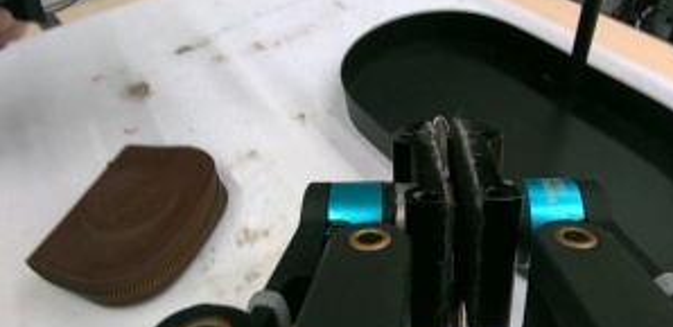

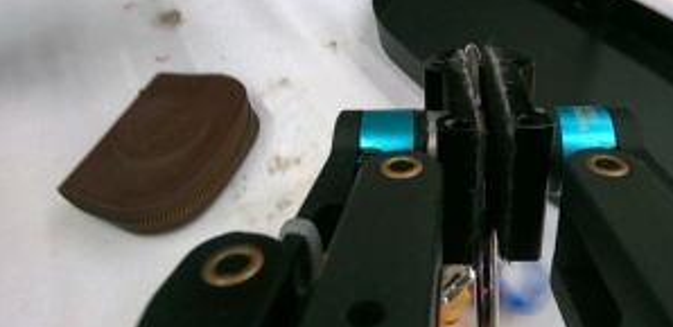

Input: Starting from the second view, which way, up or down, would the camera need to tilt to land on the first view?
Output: Up.
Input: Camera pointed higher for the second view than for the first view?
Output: No.
